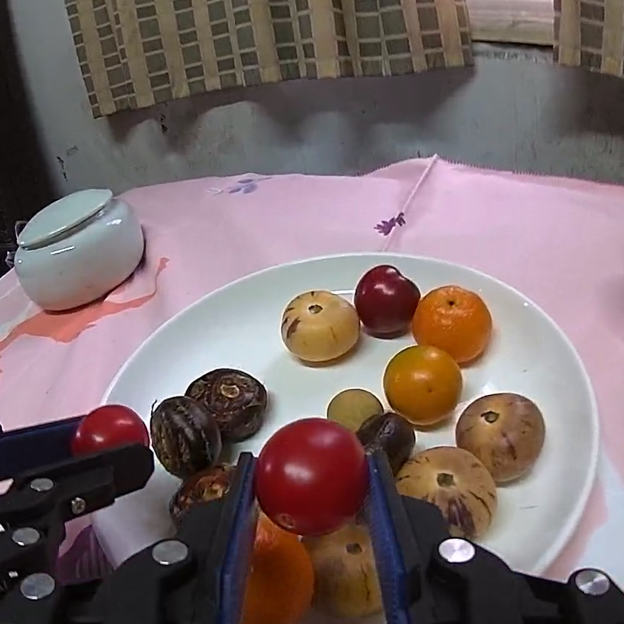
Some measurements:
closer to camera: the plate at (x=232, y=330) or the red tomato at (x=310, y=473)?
the red tomato

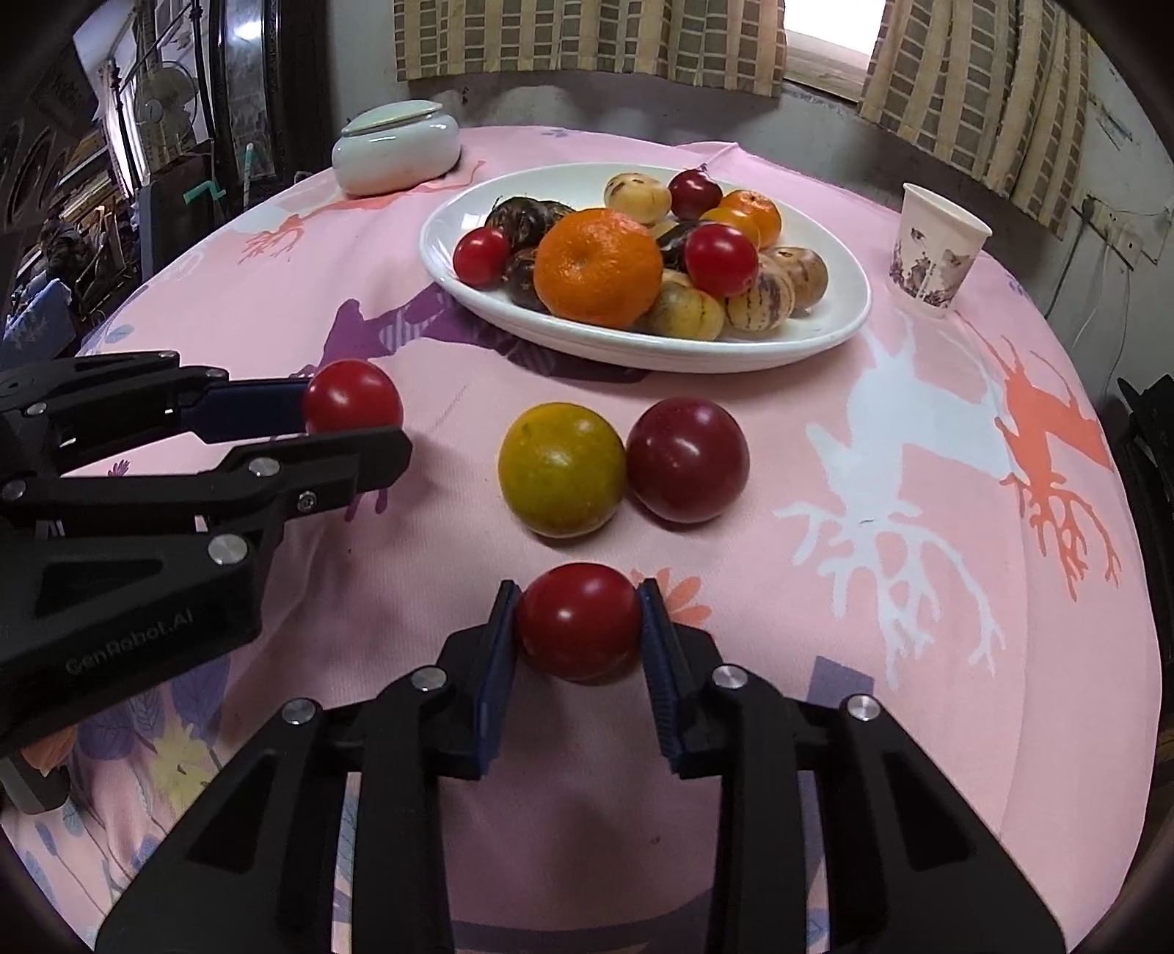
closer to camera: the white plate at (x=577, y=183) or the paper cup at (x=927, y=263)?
the paper cup

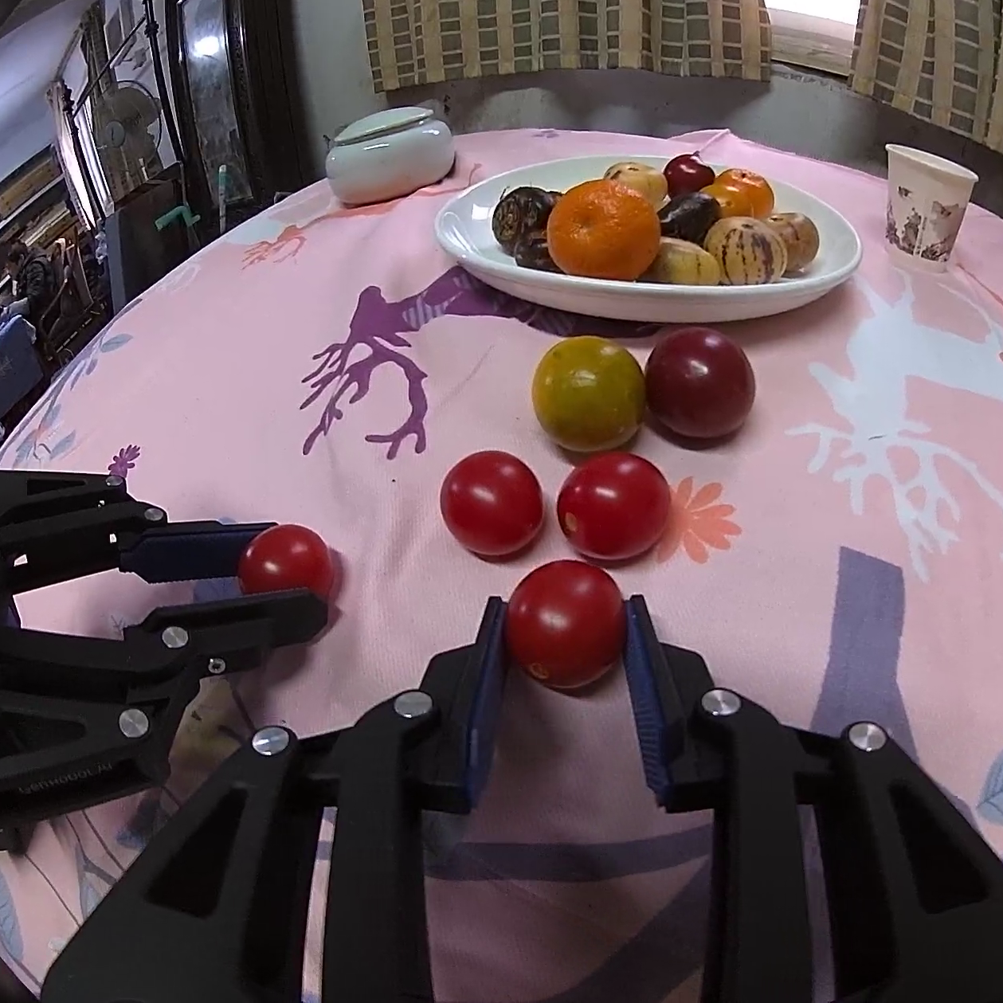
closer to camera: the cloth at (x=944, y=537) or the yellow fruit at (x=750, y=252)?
the cloth

